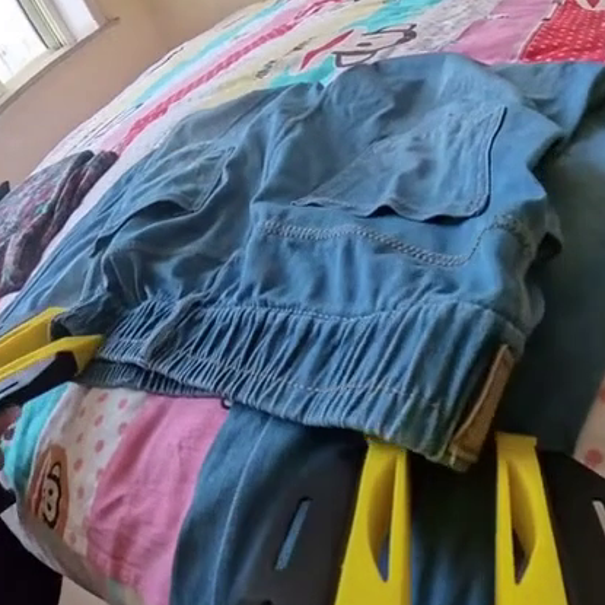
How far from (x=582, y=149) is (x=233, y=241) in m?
0.25

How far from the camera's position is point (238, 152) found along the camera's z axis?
1.226 ft

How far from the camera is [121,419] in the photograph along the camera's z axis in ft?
0.82

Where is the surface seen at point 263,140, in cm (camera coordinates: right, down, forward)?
(-4.1, -14.2, 37.0)

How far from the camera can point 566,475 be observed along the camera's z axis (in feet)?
0.26

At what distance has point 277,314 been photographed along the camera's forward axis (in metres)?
0.21

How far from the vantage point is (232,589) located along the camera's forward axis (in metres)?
0.14

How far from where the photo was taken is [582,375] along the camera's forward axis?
5.49 inches

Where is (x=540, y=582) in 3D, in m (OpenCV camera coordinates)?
(0.041, 0.049, 0.053)

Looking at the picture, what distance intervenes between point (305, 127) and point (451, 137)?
0.12m

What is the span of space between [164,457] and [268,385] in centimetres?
7.9

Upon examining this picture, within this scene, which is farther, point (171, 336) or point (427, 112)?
point (427, 112)

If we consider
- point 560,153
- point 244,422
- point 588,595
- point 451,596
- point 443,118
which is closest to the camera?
point 588,595

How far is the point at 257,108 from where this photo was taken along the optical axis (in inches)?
18.19

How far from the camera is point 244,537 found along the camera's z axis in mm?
150

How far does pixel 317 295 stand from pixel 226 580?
133 millimetres

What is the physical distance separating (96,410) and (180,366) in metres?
0.08

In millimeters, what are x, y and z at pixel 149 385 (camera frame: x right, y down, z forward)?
(-98, 45, 258)

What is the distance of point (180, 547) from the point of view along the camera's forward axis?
156 mm

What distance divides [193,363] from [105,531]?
10.8 centimetres

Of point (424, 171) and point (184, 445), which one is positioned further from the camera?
point (424, 171)

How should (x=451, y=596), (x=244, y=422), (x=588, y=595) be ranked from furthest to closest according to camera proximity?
(x=244, y=422), (x=451, y=596), (x=588, y=595)

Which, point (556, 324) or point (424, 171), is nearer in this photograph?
point (556, 324)
